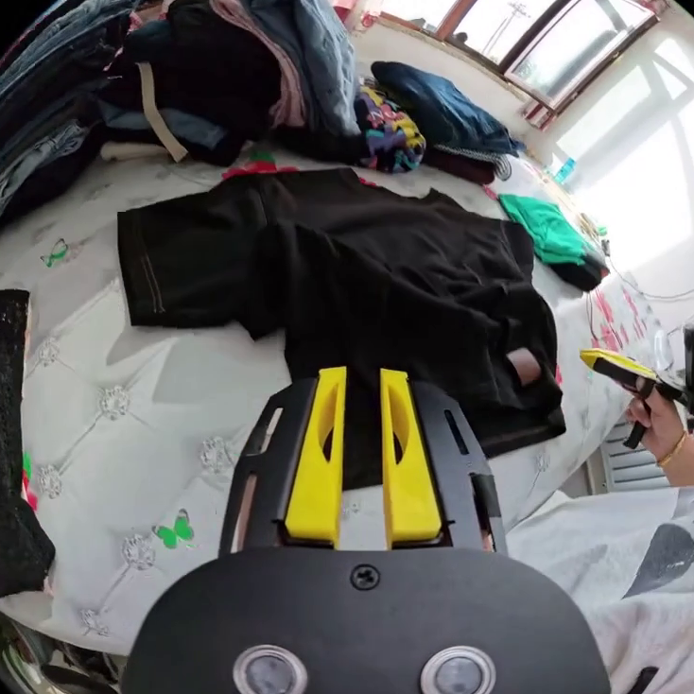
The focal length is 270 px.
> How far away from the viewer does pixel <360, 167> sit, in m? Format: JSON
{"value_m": 0.514}
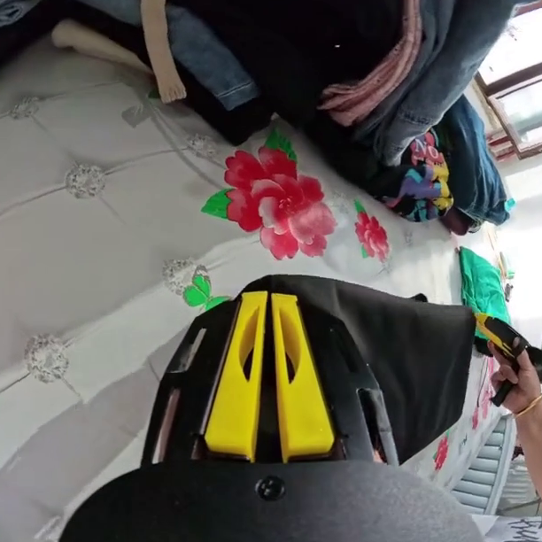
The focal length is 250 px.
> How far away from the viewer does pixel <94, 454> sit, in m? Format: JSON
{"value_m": 0.128}
